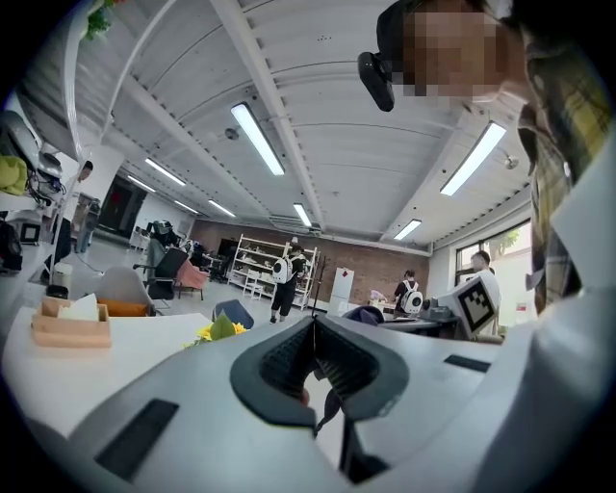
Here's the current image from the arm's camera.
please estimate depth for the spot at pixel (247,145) 210.4 cm.
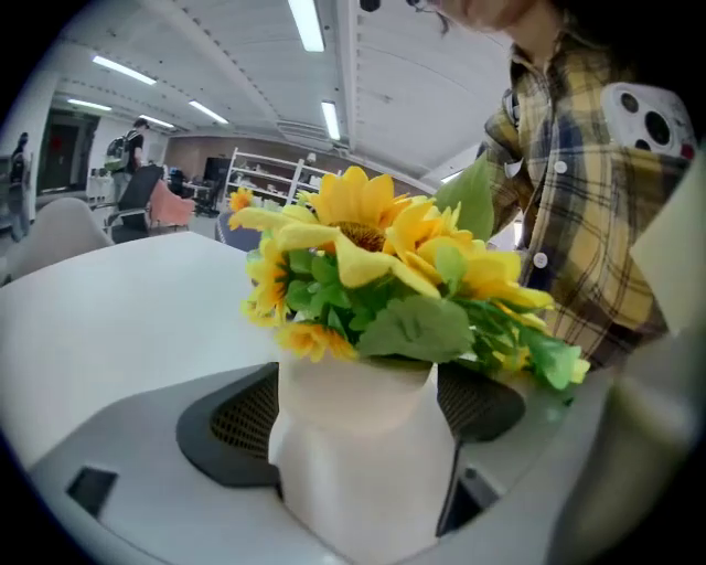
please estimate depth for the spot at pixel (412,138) 253.0 cm.
